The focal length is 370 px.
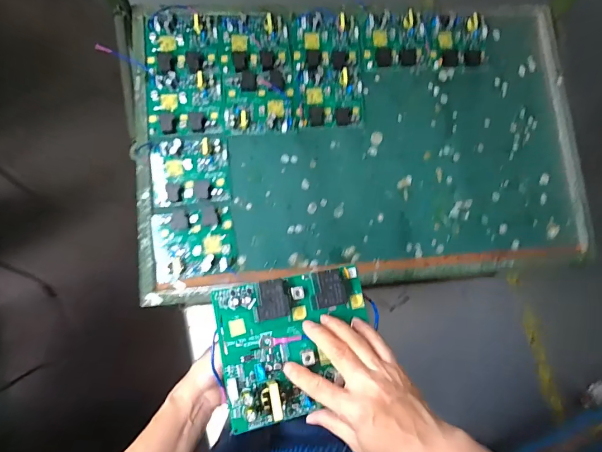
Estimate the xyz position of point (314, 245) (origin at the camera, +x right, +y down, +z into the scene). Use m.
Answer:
(0.026, 0.036, 0.676)

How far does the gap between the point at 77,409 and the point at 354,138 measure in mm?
905

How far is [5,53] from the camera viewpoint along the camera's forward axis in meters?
1.250

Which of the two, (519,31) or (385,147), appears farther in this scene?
(519,31)

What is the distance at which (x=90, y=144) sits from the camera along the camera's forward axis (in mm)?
1372

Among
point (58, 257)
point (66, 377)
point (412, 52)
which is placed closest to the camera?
point (412, 52)

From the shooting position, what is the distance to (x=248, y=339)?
1.021ft

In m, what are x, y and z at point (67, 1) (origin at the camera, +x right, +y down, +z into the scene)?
(-0.765, -0.737, 1.286)

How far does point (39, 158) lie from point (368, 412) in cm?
141.3

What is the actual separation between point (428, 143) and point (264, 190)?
0.331m

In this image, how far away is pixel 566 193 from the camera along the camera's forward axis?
0.721 metres

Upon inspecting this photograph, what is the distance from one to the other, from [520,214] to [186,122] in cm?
64.9

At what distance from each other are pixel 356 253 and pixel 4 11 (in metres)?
1.363

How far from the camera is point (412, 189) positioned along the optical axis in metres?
0.703

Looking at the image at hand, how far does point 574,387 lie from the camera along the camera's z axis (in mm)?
1204

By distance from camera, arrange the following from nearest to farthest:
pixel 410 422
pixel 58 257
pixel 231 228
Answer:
pixel 410 422 → pixel 231 228 → pixel 58 257

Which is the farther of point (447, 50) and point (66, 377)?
point (66, 377)

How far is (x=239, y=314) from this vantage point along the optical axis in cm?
31.4

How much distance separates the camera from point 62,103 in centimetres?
133.8

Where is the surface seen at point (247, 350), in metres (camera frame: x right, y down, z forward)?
(-0.044, 0.104, 0.310)

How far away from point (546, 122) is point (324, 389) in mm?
753

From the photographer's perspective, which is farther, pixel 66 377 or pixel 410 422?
pixel 66 377

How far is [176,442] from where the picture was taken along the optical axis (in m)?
0.362
